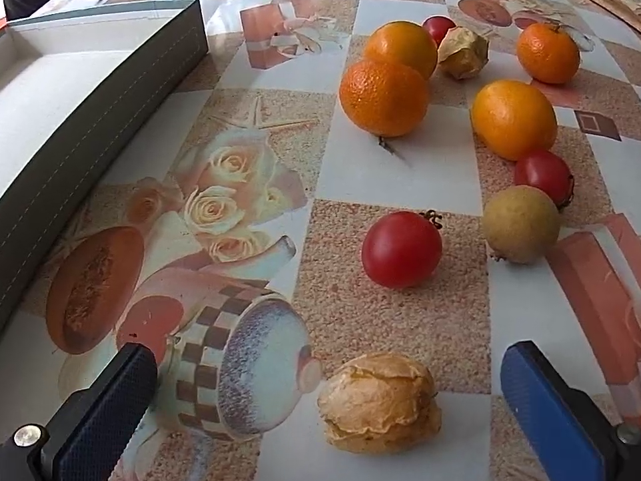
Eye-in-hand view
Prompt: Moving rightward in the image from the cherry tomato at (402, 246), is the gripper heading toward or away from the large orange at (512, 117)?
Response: toward

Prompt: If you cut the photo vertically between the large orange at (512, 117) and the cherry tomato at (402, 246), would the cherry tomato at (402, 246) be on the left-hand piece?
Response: yes

